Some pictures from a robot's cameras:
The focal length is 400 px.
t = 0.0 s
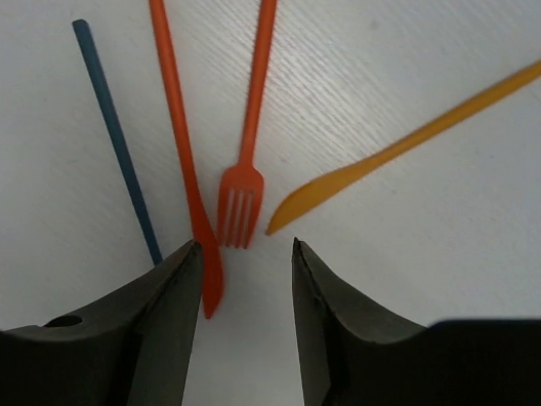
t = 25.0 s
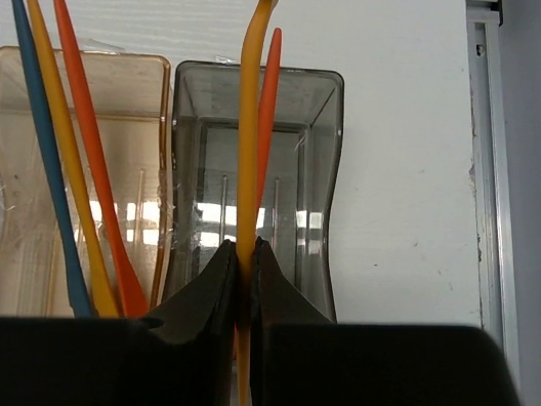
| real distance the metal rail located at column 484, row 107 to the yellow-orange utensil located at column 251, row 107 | 0.240 meters |
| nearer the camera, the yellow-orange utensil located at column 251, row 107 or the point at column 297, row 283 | the yellow-orange utensil located at column 251, row 107 |
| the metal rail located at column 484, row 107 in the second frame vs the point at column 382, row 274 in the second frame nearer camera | the point at column 382, row 274 in the second frame |
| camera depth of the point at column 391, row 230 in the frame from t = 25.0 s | 0.252 meters |
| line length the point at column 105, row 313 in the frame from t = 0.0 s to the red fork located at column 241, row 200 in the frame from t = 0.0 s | 0.134 meters |
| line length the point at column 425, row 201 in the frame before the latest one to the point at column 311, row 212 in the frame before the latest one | 0.065 meters |
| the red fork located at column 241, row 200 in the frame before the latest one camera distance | 0.211 meters |
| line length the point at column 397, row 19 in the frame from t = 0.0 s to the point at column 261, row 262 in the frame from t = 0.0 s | 0.148 meters |
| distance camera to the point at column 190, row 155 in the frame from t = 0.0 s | 0.211 meters |
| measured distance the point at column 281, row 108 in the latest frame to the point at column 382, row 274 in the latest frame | 0.118 meters |
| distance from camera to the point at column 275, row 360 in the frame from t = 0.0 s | 0.238 meters |
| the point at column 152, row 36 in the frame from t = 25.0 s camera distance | 0.255 meters |
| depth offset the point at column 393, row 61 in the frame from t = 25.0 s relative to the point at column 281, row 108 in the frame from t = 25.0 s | 0.039 meters |
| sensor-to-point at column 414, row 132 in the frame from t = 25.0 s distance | 0.263 meters |
